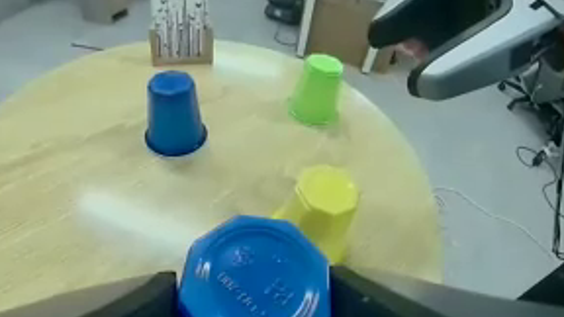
- the blue cup at <173, 132> estimated length (mm): 92
- greater camera distance (the yellow cup at <322, 208>, the blue cup at <173, 132>): blue cup
- the blue cup at <173, 132> physical width (mm): 54
- 3D distance between the yellow cup at <322, 208> and the blue cup at <173, 132> (mm): 179
